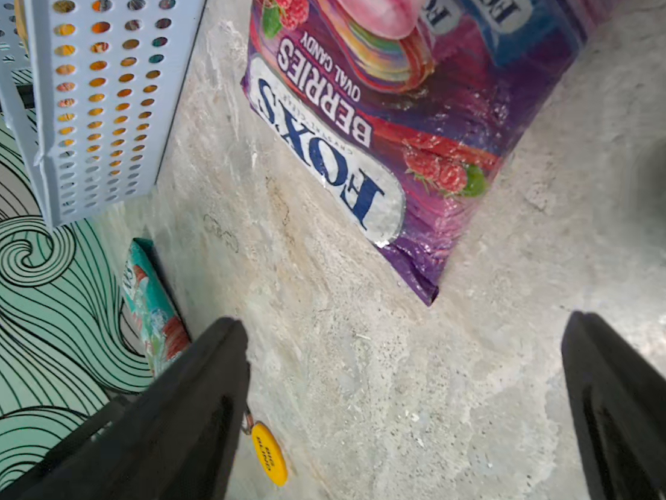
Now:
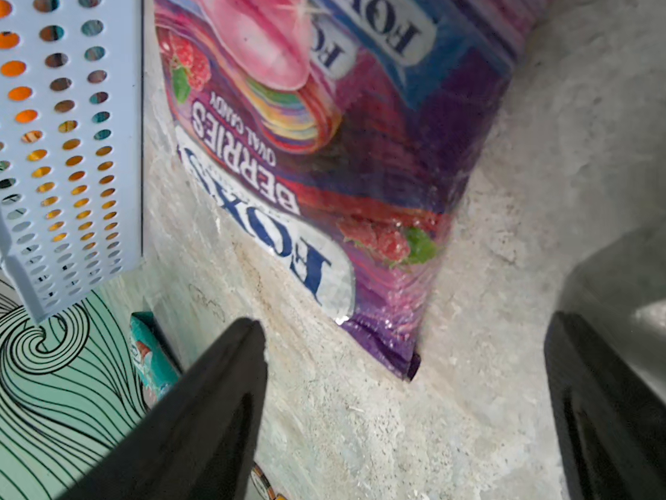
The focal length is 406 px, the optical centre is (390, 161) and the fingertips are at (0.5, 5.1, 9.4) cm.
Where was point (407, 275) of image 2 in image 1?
[457, 205]
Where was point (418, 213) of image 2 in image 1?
[480, 153]
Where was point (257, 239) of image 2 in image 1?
[312, 168]
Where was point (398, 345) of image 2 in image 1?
[429, 269]
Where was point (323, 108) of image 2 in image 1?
[420, 57]
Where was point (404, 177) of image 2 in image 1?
[477, 121]
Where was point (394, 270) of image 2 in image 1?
[447, 200]
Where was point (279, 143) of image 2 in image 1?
[369, 81]
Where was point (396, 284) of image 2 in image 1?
[445, 212]
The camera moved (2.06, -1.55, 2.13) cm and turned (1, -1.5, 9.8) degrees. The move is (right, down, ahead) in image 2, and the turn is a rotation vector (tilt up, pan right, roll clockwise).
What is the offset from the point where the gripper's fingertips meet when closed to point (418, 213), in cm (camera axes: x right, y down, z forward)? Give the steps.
Same point in image 1: (480, 153)
Lens distortion: small
Without the rotation = (480, 153) rotated by (-1, 1.5, -9.8) degrees = (489, 144)
Shift in x = 489 - 418 = 71 px
Pixels from centre = 489 - 390 = 99 px
Depth = (focal length · move right - pixels from centre · move ahead) / shift = (406 · 2.06 - 99 · 2.13) / 71 = (836.36 - 210.87) / 71 = 625.49 / 71 = 8.8 cm
Right of the camera = (x - centre x) · depth / focal length = (418 - 390) · 8.8 / 406 = 0.6 cm
Down from the camera = (y - centre y) · depth / focal length = (213 - 161) · 8.8 / 406 = 1.1 cm
Offset = (right, down, depth) - fingertips = (0.6, 1.1, 8.8) - (0.5, 5.1, 9.4) = (0.1, -4.0, -0.6) cm
Between the fingers? no
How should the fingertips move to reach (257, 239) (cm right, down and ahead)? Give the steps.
Same point in image 1: (312, 168)
Lens distortion: small
Without the rotation = (312, 168) rotated by (-1, 1.5, -9.8) degrees = (326, 187)
Shift in x = 326 - 257 = 69 px
Pixels from centre = 326 - 390 = -64 px
Depth = (focal length · move right - pixels from centre · move ahead) / shift = (406 · 2.06 - (-64) · 2.13) / 69 = (836.36 - (-136.32)) / 69 = 972.68 / 69 = 14.1 cm
Right of the camera ≈ -4.6 cm
Down from the camera ≈ 2.5 cm
Offset = (right, down, depth) - fingertips = (-4.6, 2.5, 14.1) - (0.5, 5.1, 9.4) = (-5.1, -2.6, 4.7) cm
Between the fingers? no
